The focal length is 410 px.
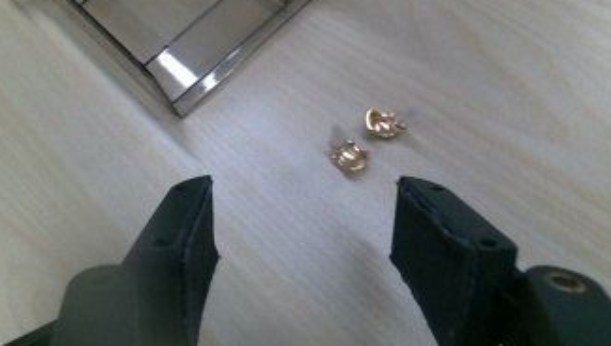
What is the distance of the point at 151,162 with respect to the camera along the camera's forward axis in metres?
0.148

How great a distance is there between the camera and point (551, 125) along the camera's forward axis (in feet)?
0.505

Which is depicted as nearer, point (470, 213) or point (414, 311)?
point (470, 213)

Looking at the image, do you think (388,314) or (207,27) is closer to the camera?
(388,314)

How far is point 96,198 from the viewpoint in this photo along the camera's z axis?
0.143m

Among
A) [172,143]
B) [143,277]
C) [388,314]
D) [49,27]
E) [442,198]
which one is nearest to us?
[143,277]

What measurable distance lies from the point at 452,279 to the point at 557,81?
4.70 inches

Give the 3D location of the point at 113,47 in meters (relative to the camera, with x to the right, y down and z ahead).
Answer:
(-0.081, -0.053, 0.167)

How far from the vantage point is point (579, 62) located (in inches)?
6.42

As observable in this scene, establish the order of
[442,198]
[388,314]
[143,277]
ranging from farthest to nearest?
[388,314]
[442,198]
[143,277]

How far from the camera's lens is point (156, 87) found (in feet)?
0.476

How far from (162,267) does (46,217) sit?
0.100m

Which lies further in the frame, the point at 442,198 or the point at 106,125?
the point at 106,125

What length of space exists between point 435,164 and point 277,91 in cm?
6.4

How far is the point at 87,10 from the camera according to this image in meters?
0.174

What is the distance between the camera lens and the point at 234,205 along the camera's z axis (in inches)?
5.58

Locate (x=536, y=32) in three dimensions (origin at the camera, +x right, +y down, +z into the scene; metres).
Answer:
(0.089, -0.055, 0.168)

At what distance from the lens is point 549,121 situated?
154 millimetres

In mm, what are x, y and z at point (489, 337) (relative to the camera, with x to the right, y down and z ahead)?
(33, 30, 75)

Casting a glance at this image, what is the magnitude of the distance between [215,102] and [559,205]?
12.6cm

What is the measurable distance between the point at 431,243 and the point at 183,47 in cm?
13.0

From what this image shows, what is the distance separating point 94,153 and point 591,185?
0.578 feet

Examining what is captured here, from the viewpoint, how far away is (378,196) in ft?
0.471
